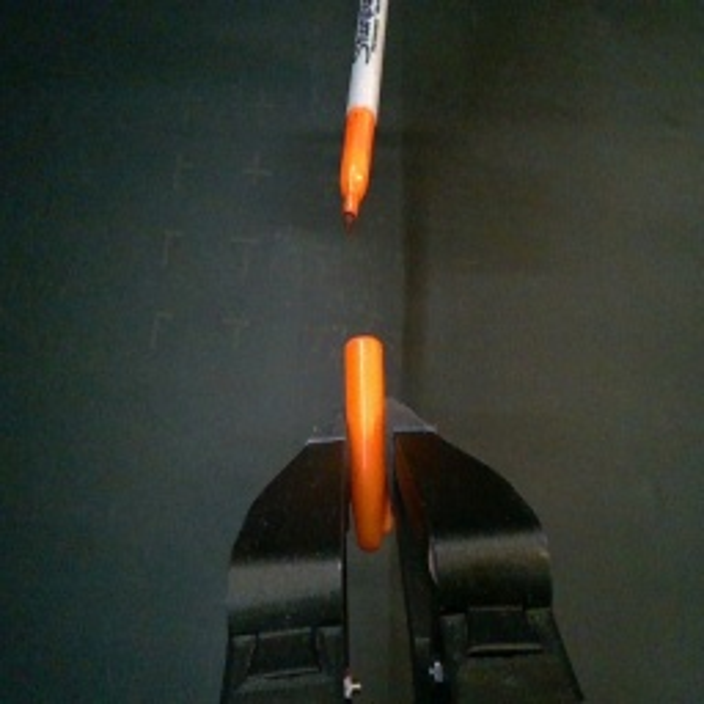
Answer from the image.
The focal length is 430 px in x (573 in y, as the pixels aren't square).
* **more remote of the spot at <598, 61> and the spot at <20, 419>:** spot at <598, 61>
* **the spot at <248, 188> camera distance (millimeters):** 281
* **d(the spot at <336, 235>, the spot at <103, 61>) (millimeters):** 197
